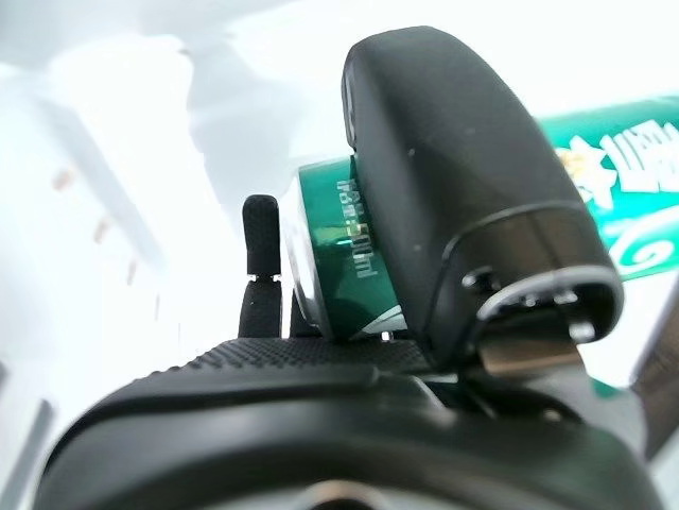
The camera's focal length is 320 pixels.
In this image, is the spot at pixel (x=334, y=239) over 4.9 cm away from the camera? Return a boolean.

true

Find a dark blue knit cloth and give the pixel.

no dark blue knit cloth in this image

